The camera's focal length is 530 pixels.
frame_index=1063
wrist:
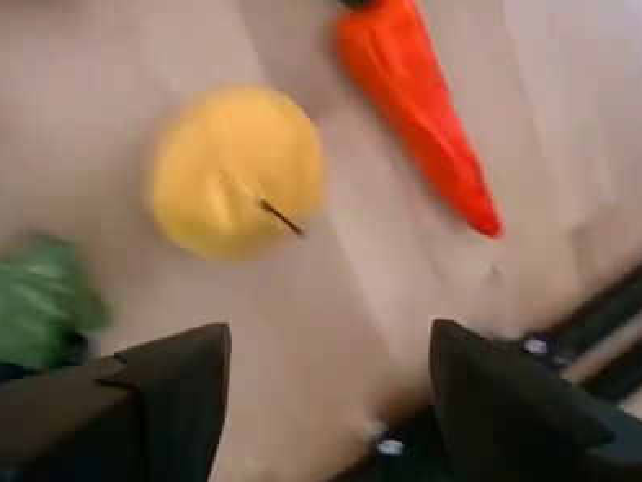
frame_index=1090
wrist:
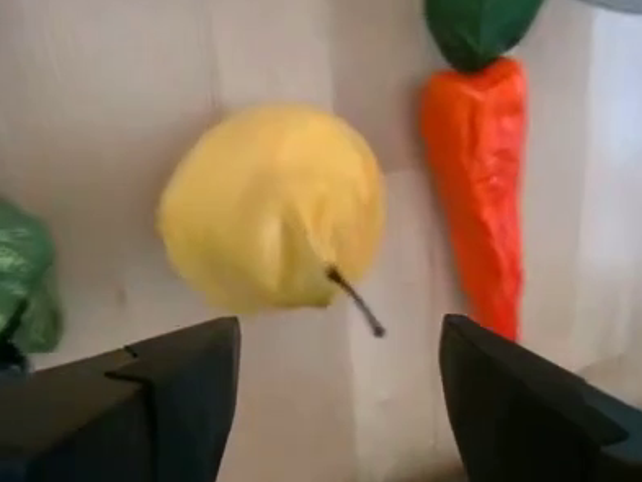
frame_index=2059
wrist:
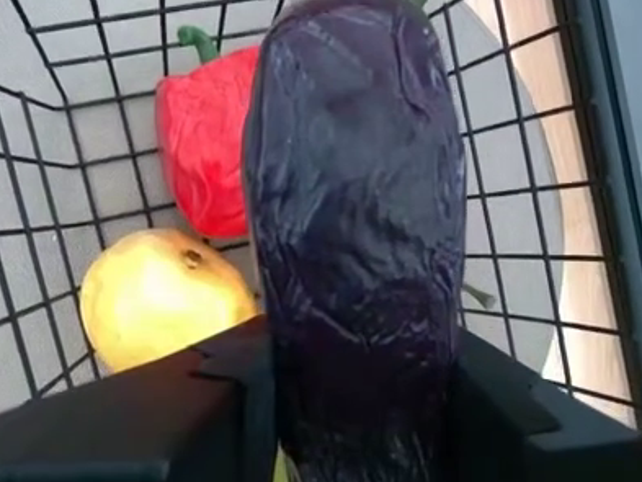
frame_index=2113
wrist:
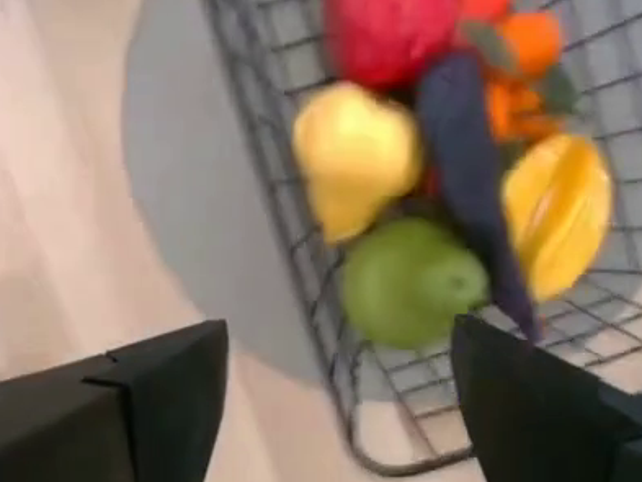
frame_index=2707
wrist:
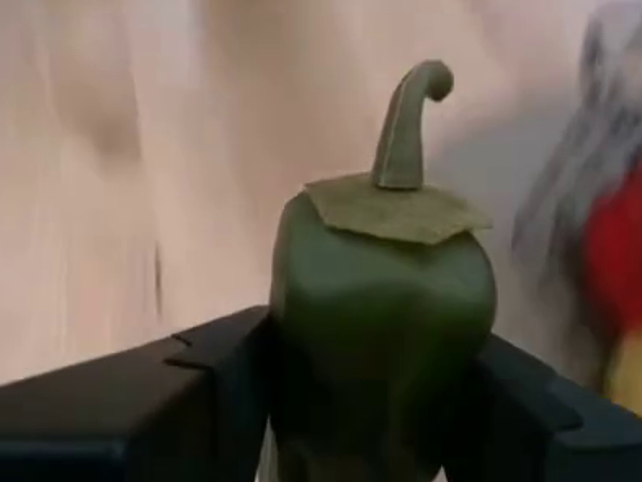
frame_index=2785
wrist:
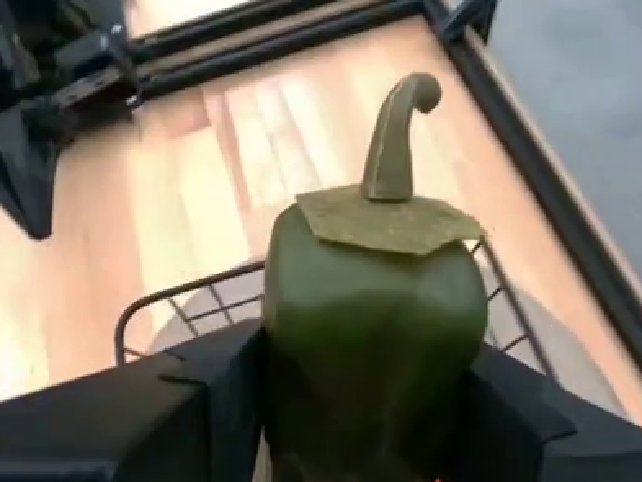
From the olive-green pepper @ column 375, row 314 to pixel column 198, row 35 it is 0.55 metres.
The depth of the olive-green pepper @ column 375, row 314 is 0.08 metres.
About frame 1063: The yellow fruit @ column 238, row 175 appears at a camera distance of 0.19 metres.
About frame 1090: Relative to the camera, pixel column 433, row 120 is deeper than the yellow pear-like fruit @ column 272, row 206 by 0.08 metres.
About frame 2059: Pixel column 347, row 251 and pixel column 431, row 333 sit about 0.02 metres from each other.
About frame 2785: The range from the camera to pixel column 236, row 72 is 0.55 metres.
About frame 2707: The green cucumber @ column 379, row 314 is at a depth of 0.07 metres.
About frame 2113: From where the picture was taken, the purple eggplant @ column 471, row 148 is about 0.27 metres away.
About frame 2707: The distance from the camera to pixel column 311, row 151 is 0.31 metres.
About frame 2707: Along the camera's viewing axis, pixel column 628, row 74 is 0.37 metres out.
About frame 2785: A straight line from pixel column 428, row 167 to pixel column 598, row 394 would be 0.22 metres long.
